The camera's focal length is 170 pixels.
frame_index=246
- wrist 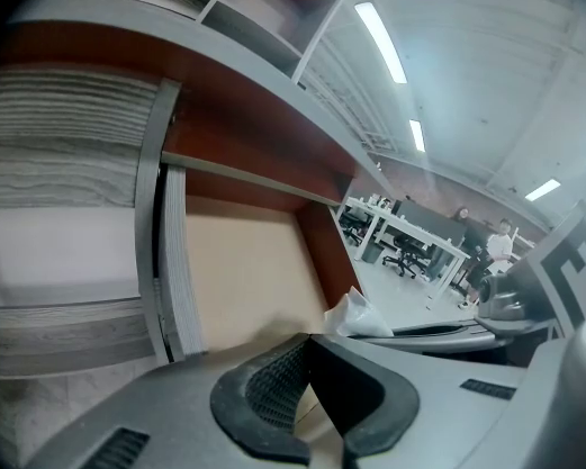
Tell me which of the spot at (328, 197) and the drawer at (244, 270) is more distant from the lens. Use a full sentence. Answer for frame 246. Comparing how far the spot at (328, 197) and the drawer at (244, 270) are from the camera, the farther is the spot at (328, 197).
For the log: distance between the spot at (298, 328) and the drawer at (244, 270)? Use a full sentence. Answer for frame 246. The direct distance between the spot at (298, 328) and the drawer at (244, 270) works out to 9 cm.
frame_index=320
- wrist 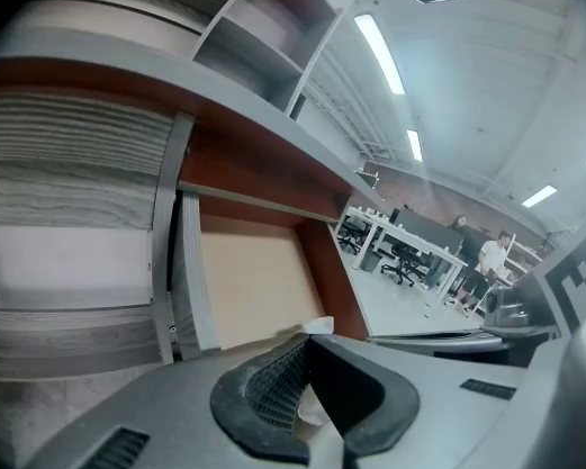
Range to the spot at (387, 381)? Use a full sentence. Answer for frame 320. The estimated depth of the spot at (387, 381) from the camera is 5 cm.
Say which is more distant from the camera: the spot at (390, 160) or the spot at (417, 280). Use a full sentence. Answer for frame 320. Between the spot at (390, 160) and the spot at (417, 280), the greater distance from the camera belongs to the spot at (390, 160).
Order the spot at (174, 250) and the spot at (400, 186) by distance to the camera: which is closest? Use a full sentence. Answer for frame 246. The nearer to the camera, of the spot at (174, 250) and the spot at (400, 186), is the spot at (174, 250).
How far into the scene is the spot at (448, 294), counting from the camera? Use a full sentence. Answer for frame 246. From the look of it, the spot at (448, 294) is 234 cm from the camera.
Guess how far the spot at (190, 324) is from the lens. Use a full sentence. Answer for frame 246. Relative to the camera, the spot at (190, 324) sits at a depth of 7 cm.
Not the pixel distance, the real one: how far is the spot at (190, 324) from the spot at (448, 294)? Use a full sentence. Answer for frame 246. Between the spot at (190, 324) and the spot at (448, 294), the distance is 390 cm.
